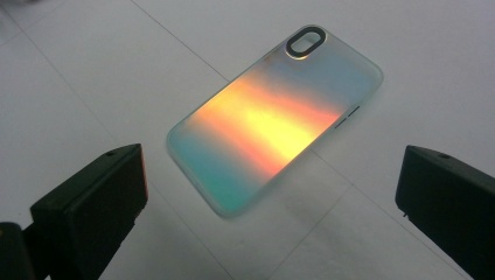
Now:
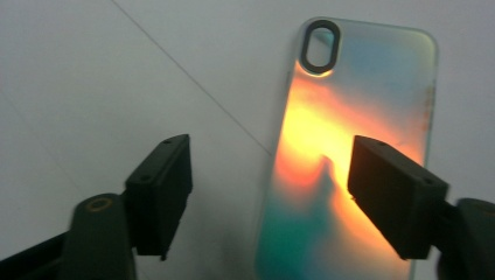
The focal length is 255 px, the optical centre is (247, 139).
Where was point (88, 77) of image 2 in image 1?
[144, 81]
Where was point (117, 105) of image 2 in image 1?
[167, 100]
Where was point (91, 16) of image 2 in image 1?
[147, 39]
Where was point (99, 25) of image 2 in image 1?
[153, 44]
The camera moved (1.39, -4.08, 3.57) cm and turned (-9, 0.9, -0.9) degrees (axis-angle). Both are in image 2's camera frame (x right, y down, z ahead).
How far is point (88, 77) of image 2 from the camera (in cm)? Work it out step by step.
Match in image 1: (144, 81)
Lens distortion: small
With the camera's turn undone = (144, 81) rotated by (9, -0.9, 0.9) degrees = (135, 35)
Disparity in x = 135 - 88 = 47 px
Pixels from centre = 135 - 247 = -112 px
Depth = (focal length * move right - pixels from centre * move ahead) / disparity = (255 * 1.39 - (-112) * 3.57) / 47 = (354.45 - (-399.84)) / 47 = 754.29 / 47 = 16.0 cm
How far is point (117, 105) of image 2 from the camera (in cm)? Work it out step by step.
Match in image 1: (167, 100)
Lens distortion: small
With the camera's turn undone = (167, 100) rotated by (9, -0.9, 0.9) degrees = (160, 56)
Disparity in y = 56 - 105 = -49 px
Pixels from centre = 56 - 139 = -83 px
Depth = (focal length * move down - pixels from centre * move ahead) / disparity = (255 * (-4.08) - (-83) * 3.57) / (-49) = (-1040.4 - (-296.31)) / (-49) = -744.09 / (-49) = 15.2 cm
